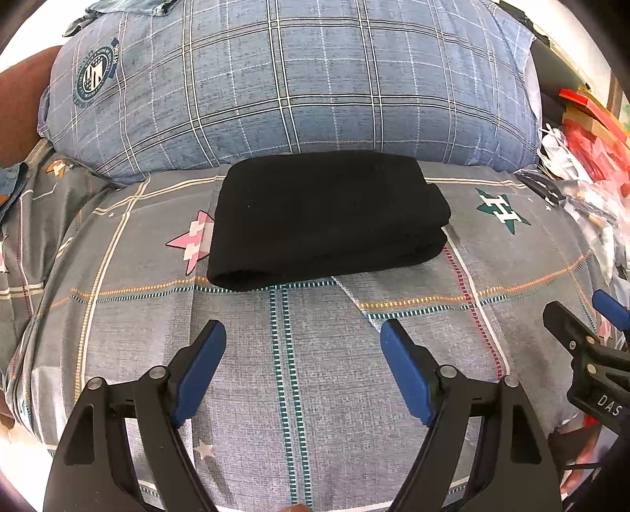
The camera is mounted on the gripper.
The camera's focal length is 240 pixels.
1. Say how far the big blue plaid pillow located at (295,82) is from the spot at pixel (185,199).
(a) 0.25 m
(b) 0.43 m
a
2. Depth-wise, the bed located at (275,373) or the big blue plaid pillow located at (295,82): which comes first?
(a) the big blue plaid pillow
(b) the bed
b
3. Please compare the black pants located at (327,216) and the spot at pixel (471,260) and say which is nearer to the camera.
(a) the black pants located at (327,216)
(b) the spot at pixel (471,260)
a
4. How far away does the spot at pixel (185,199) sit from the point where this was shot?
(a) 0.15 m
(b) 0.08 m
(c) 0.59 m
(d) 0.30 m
d
